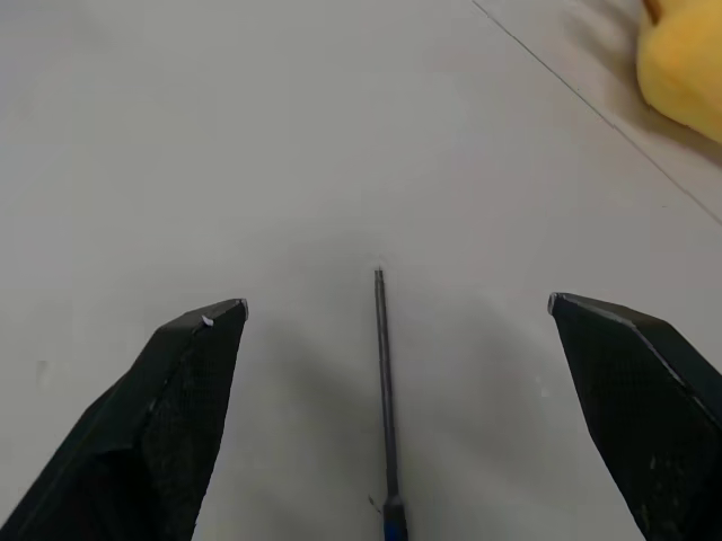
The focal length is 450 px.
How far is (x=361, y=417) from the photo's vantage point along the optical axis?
13.9 centimetres

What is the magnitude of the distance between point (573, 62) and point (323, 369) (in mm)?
211

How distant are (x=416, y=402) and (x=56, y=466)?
0.108 metres

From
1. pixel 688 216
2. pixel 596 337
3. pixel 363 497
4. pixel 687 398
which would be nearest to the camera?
pixel 687 398

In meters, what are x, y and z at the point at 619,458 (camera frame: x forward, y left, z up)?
(0.074, -0.044, -0.032)

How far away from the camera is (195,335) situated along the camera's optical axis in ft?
0.244

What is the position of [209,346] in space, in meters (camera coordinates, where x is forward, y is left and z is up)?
(0.079, 0.026, -0.014)

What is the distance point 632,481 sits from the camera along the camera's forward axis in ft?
0.232

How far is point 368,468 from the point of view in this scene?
0.436ft

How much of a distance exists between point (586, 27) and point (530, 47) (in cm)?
4.3

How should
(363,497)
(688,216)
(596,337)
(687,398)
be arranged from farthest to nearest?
1. (688,216)
2. (363,497)
3. (596,337)
4. (687,398)

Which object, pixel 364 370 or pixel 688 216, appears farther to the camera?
pixel 688 216

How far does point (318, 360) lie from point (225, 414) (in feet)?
0.192

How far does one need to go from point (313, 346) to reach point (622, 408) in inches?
3.61

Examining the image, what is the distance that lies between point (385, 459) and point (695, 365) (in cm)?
9.4

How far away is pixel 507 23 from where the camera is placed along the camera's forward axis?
23.2cm

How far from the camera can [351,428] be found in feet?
0.448

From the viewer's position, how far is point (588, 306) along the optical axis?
0.086m

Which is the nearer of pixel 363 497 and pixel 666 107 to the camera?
pixel 363 497

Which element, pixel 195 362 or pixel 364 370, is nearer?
pixel 195 362

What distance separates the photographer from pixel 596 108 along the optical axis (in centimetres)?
22.8

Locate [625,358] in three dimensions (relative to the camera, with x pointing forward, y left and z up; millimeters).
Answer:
(73, -44, -15)

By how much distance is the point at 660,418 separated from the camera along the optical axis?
0.212 ft
